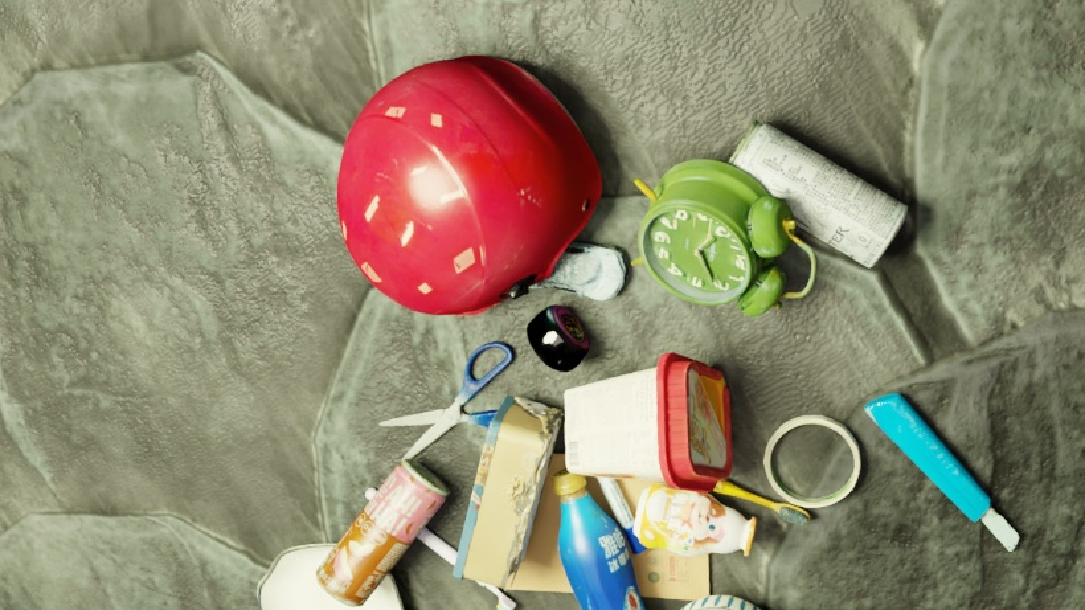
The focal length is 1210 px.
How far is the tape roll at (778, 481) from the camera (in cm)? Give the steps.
Opposite edges: (762, 462), (863, 462)
True size ≈ 9.1 cm
Size in pixels = 863 - 762 = 101 px
Depth = focal length * true size / size in pixels = 1210 * 9.1 / 101 = 109.0 cm
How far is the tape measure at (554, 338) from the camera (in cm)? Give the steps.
Opposite edges: (538, 312), (579, 364)
True size ≈ 6.0 cm
Size in pixels = sqrt((579 - 538)^2 + (364 - 312)^2) = 66 px
Depth = focal length * true size / size in pixels = 1210 * 6.0 / 66 = 110.0 cm
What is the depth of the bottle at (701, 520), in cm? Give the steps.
Opposite edges: (634, 510), (754, 535)
True size ≈ 11.2 cm
Size in pixels = sqrt((754 - 634)^2 + (535 - 510)^2) = 123 px
Depth = focal length * true size / size in pixels = 1210 * 11.2 / 123 = 110.2 cm
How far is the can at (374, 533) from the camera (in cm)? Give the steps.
Opposite edges: (428, 469), (330, 595)
True size ≈ 15.5 cm
Size in pixels = sqrt((428 - 330)^2 + (595 - 469)^2) = 160 px
Depth = focal length * true size / size in pixels = 1210 * 15.5 / 160 = 117.2 cm
